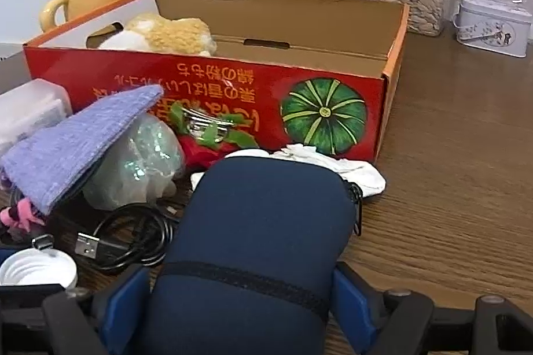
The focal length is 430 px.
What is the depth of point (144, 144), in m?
0.244
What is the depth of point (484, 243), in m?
0.229
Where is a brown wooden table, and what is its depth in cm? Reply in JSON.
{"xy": [527, 193], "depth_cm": 26.3}
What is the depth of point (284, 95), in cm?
28.6
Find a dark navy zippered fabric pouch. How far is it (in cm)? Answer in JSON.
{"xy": [255, 245], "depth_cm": 13.7}
